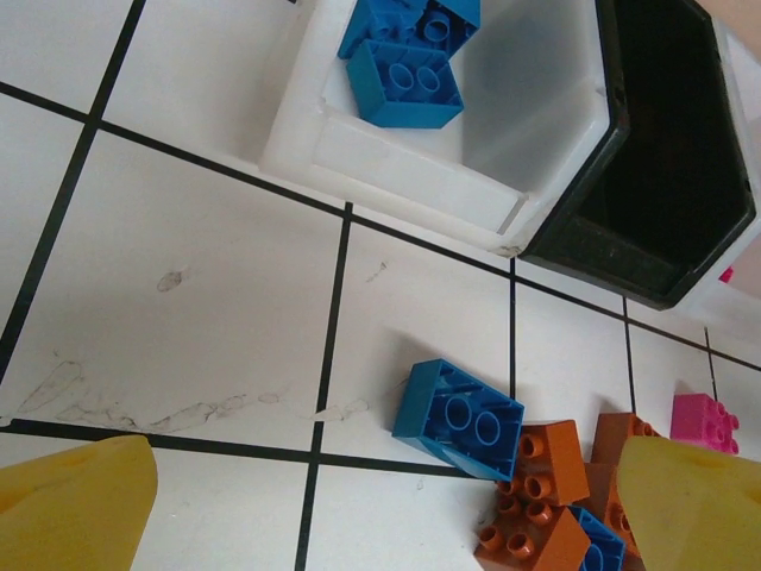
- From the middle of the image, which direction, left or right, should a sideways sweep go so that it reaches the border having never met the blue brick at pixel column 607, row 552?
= left
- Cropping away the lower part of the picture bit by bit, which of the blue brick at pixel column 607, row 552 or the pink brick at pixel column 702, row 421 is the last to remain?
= the pink brick
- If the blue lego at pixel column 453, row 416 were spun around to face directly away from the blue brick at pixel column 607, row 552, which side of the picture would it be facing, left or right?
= left
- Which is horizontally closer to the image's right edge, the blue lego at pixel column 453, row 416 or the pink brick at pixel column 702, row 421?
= the pink brick
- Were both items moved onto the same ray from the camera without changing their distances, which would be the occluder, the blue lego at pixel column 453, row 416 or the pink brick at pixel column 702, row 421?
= the blue lego
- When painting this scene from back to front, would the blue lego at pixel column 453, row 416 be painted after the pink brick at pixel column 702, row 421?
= yes
